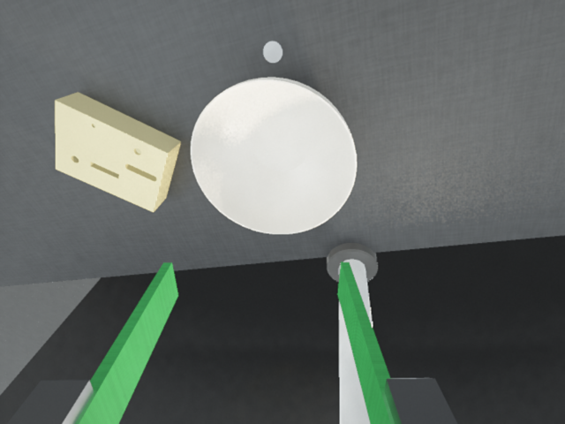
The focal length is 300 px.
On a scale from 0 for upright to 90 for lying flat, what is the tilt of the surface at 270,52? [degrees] 90
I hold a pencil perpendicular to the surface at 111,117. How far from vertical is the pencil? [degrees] 90
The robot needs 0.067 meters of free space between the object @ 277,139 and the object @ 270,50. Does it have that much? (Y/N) N.
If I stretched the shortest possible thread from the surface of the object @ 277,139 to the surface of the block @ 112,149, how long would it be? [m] 0.056
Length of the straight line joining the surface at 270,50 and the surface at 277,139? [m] 0.115
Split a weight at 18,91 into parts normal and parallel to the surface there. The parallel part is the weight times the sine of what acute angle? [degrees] 0
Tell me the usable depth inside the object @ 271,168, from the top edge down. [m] 0.079
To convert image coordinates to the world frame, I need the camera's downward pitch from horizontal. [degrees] 55
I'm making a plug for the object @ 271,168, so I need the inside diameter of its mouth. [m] 0.208
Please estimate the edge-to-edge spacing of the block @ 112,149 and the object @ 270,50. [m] 0.183
